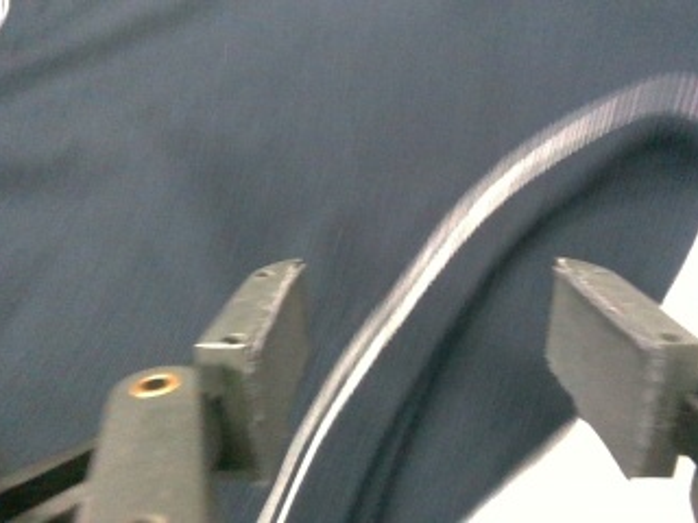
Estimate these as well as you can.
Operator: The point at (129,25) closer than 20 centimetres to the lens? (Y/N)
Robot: N
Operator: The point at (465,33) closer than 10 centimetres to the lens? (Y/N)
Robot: N
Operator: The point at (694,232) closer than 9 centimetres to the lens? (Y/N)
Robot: N
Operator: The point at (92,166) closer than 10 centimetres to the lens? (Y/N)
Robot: N
